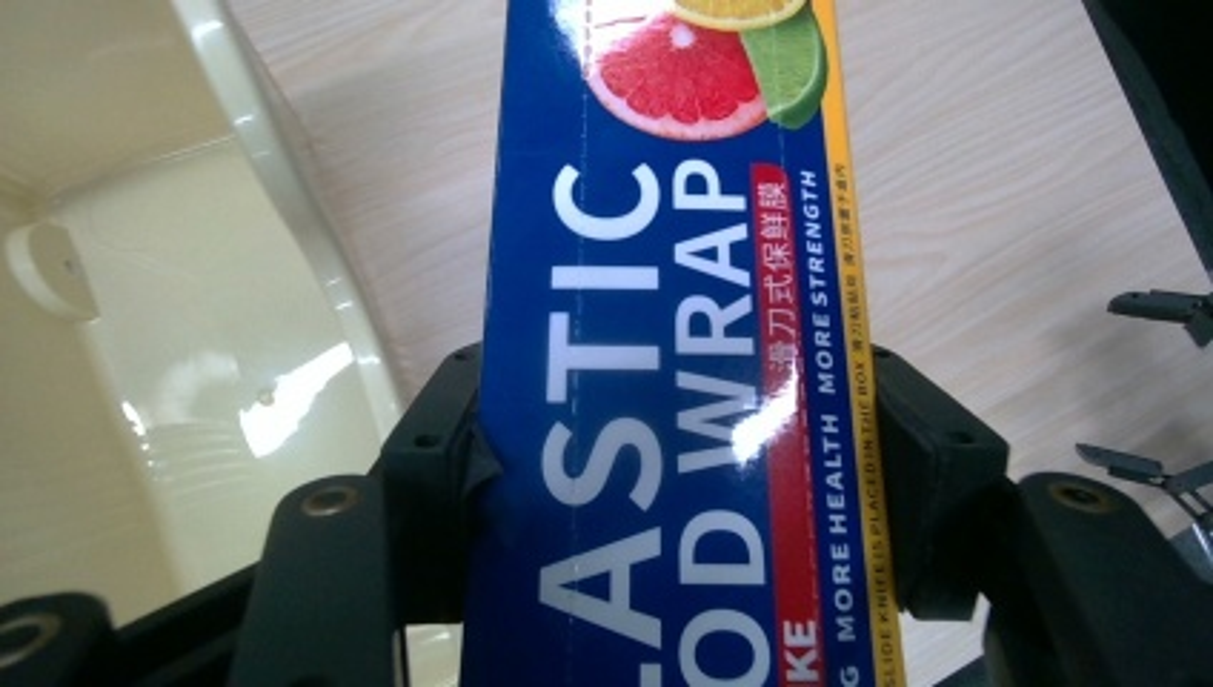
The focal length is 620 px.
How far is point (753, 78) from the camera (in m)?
0.097
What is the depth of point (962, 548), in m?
0.076
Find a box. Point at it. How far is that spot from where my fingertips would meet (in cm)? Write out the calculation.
Where the fingertips would meet: pixel (659, 385), depth ~ 11.4 cm
Box: pixel (685, 565), depth ~ 7.8 cm
Ahead = object depth - fingertip depth = 7.8 - 11.4 = -3.6 cm
Right of the fingertips ~ 0.0 cm
Down from the fingertips ~ 2.0 cm
Straight-line distance = sqrt(ahead**2 + right**2 + down**2) = sqrt((-3.6)**2 + 0.0**2 + 2.0**2) = 4.1 cm
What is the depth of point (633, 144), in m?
0.093
